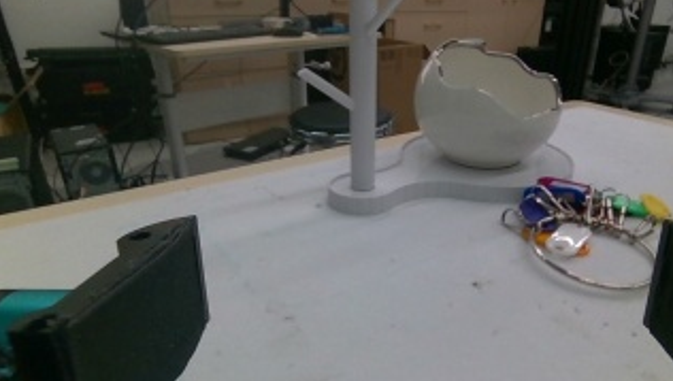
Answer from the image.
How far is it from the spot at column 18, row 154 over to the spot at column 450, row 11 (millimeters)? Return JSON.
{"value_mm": 2469}
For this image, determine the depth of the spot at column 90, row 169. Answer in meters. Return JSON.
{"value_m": 1.57}
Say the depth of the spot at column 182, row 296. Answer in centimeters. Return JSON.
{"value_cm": 8}
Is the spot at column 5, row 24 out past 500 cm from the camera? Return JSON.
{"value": false}
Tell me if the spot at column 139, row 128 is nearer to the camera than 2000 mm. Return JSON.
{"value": false}
